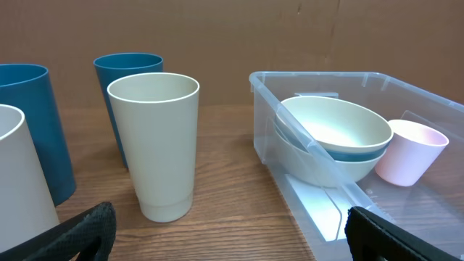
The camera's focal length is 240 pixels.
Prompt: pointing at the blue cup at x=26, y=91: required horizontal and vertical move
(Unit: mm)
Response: 205 millimetres left, then 6 millimetres up

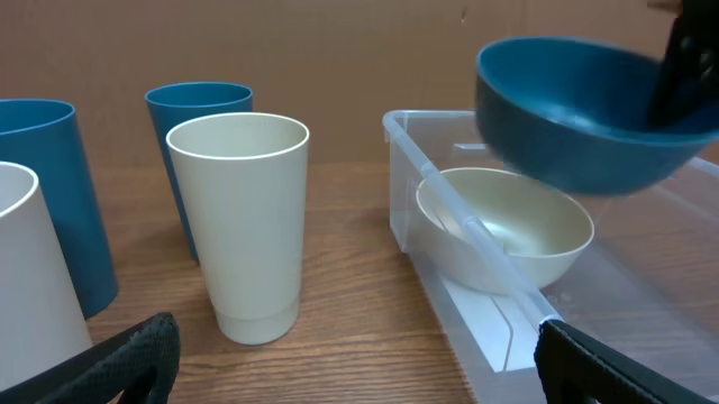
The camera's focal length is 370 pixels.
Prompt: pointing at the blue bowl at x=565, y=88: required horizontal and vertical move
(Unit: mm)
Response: 193 millimetres right, then 20 millimetres up

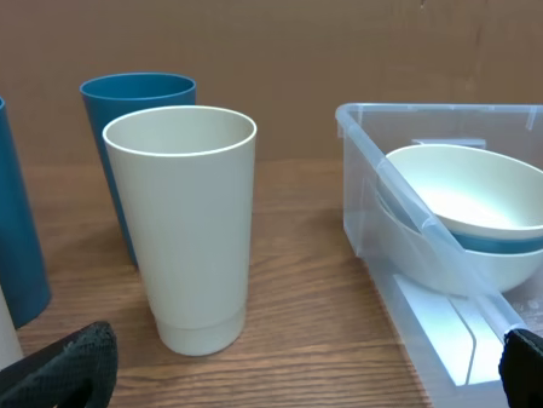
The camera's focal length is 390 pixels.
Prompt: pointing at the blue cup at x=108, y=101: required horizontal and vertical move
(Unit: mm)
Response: 150 millimetres left, then 13 millimetres up

